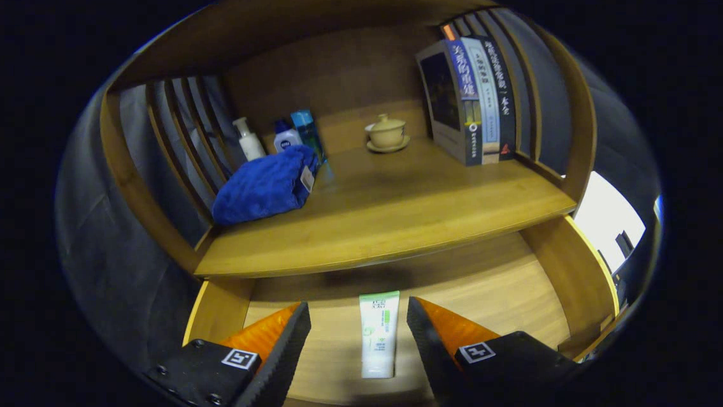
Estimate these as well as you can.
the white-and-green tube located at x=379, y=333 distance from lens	0.224 metres
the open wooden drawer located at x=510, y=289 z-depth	0.235 metres
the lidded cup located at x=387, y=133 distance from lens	0.483 metres
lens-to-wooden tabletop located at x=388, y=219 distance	0.264 metres
